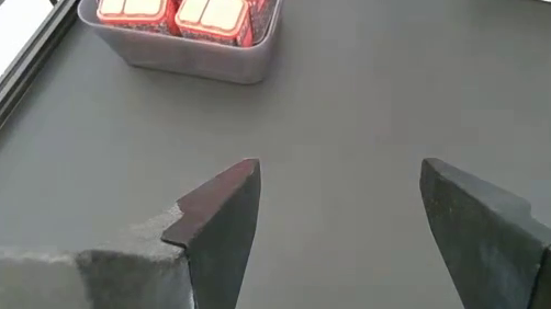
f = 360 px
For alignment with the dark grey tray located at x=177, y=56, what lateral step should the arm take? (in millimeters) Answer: left: 147 millimeters
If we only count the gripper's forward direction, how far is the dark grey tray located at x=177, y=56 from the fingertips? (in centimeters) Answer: about 27.8 centimeters
